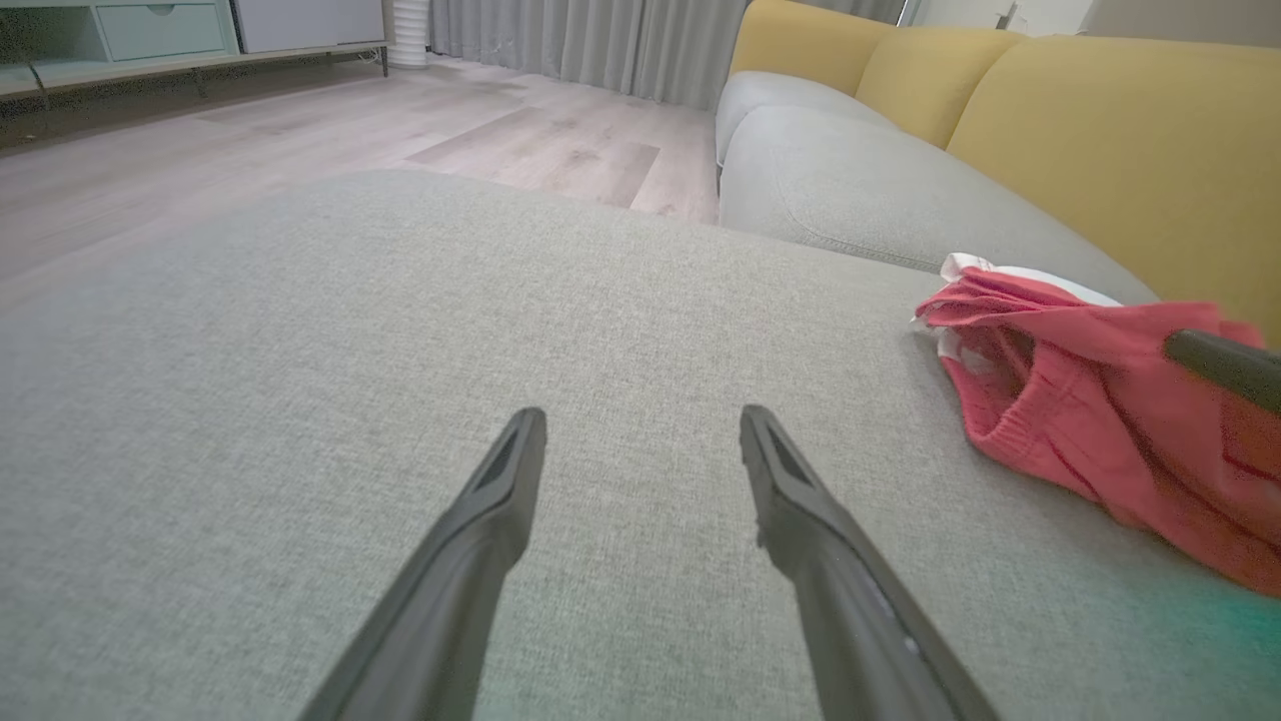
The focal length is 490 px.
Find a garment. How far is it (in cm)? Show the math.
Position in the image: (1091, 401)
Edge pixels: (1078, 493), (1174, 302)
Apparent size = √((1174 − 1078)² + (493 − 302)²) = 214 px
Physical size ≈ 7.9 cm
Depth = focal length × physical size / apparent size = 490 × 7.9 / 214 = 18.1 cm
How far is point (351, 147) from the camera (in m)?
1.49
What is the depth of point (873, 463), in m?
0.20
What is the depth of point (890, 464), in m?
0.20
